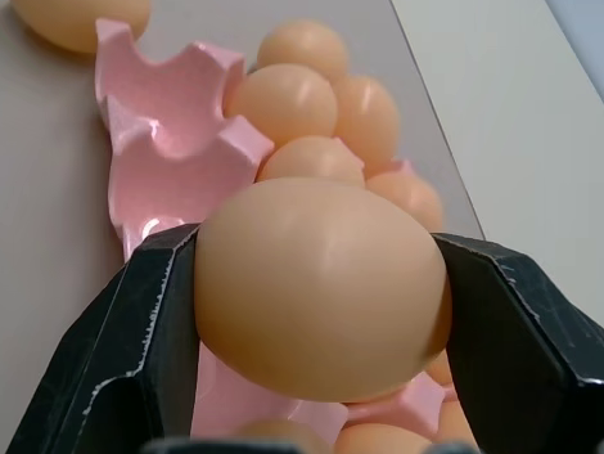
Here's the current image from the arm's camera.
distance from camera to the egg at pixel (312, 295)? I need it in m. 0.079
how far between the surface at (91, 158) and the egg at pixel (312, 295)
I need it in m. 0.122
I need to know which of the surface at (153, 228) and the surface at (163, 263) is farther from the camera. surface at (153, 228)
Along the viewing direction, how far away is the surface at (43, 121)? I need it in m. 0.165
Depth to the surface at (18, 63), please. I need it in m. 0.169
